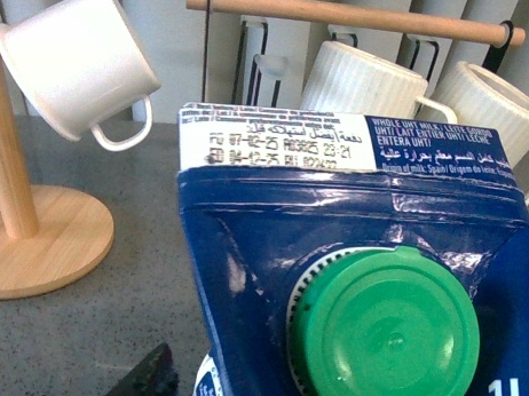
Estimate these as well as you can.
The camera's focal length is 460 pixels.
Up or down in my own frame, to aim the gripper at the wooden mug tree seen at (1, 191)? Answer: down
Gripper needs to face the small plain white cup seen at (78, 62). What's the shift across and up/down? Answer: left by 4.5 inches and up by 1.4 inches
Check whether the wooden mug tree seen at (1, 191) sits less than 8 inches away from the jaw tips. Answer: no
